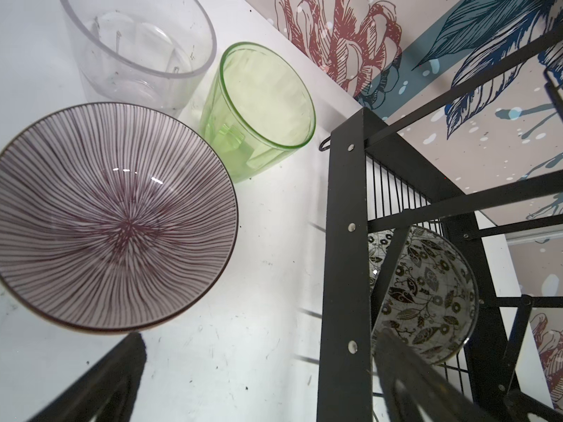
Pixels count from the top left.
TCP to the top bowl at (108, 214) along tool axis = 7.2 cm
the top bowl at (108, 214) horizontal side vs hand = left
hand-cam up/down offset from the gripper axis to the top bowl at (108, 214) = up by 1.6 cm
